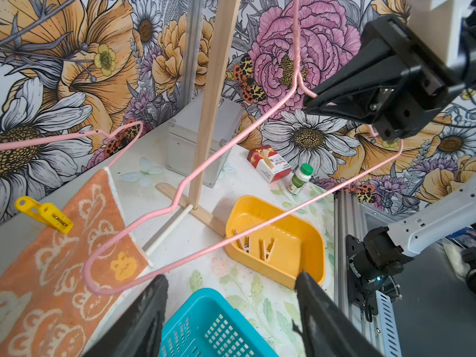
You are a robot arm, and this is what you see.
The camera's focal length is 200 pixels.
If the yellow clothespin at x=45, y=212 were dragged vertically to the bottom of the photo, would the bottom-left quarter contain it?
yes
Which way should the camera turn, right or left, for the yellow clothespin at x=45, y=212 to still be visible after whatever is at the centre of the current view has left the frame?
left
